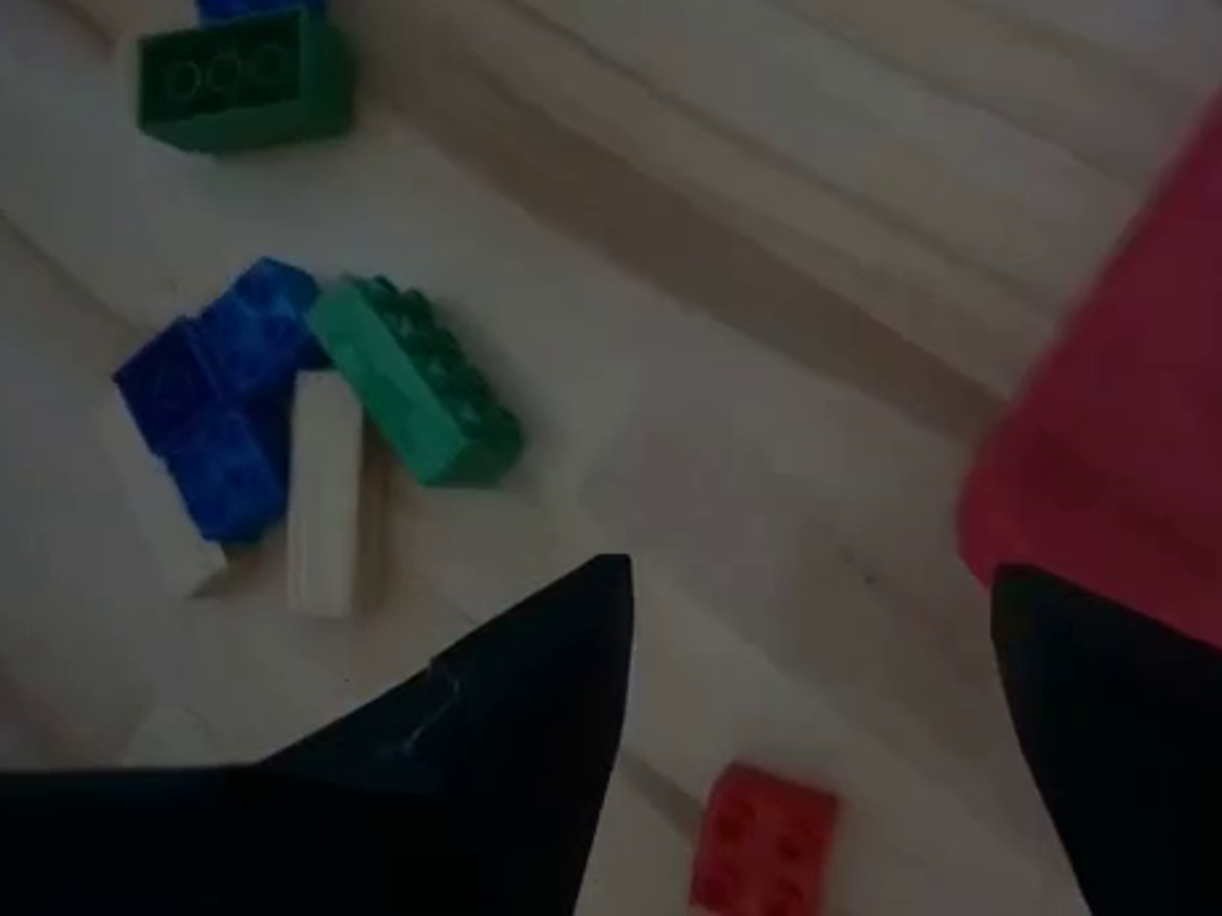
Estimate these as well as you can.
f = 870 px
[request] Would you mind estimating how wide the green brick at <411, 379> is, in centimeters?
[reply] 3.3 centimeters
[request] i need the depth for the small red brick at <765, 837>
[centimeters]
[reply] I'd estimate 21.8 centimeters.
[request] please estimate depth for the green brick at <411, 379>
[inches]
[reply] That's 9.2 inches.
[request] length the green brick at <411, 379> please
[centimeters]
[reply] 7.0 centimeters end to end.
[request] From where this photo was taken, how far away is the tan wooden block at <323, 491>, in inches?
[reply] Roughly 10.2 inches from the viewpoint.
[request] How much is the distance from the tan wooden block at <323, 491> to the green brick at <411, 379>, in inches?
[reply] Close to 2.1 inches.
